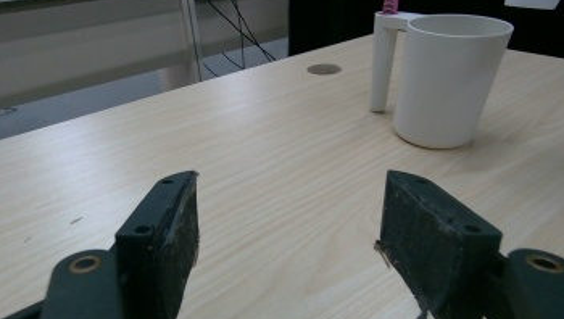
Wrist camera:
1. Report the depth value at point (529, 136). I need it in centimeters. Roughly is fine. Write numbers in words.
thirty-three centimetres
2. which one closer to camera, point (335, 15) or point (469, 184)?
point (469, 184)
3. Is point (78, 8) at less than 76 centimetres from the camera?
no
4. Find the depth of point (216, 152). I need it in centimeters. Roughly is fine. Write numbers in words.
thirty-two centimetres
